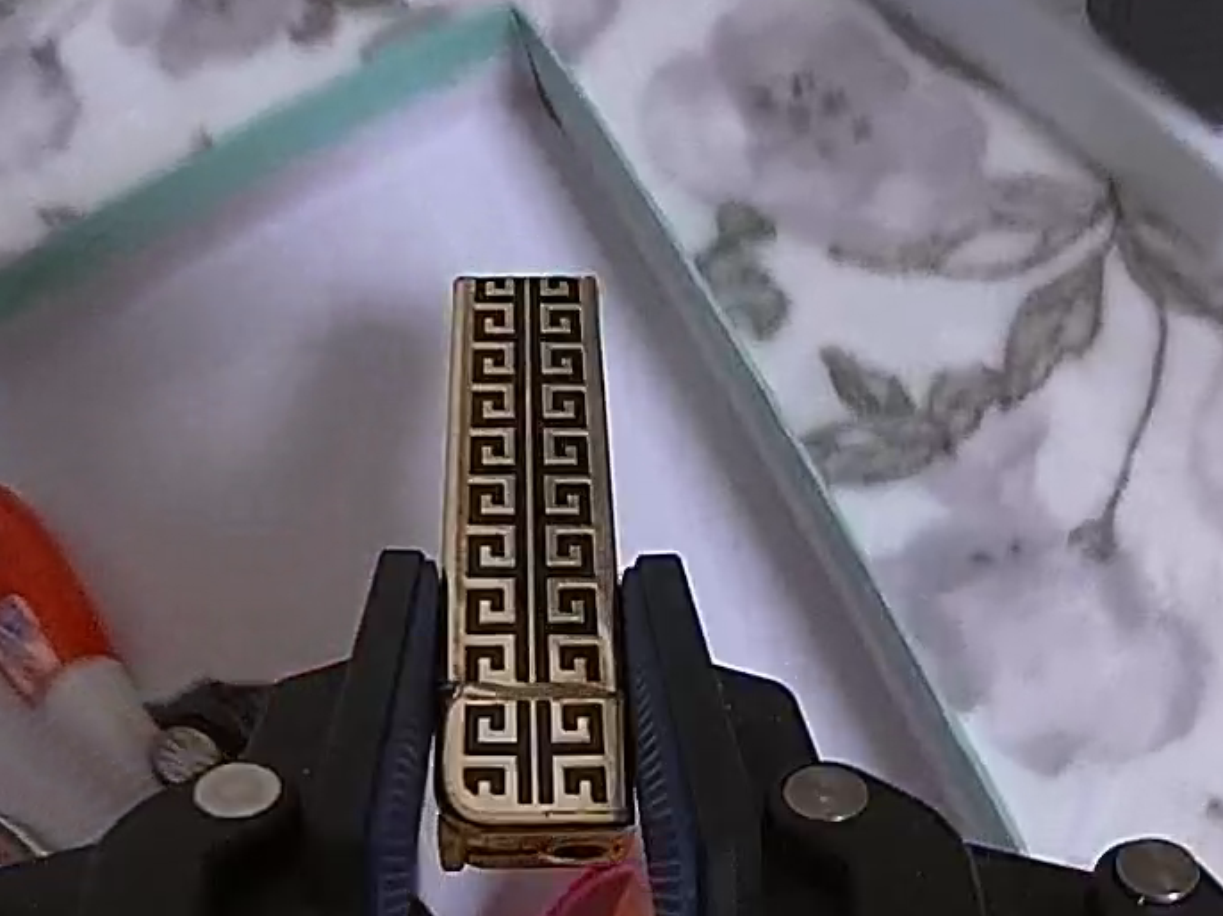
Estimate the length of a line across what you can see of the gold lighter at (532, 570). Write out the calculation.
Actual size ≈ 1.8 cm
Opposite edges: (446, 573), (615, 568)
Apparent size = √((615 − 446)² + (573 − 568)²) = 169 px
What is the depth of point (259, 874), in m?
0.071
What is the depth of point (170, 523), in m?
0.218
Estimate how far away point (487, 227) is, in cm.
23.4
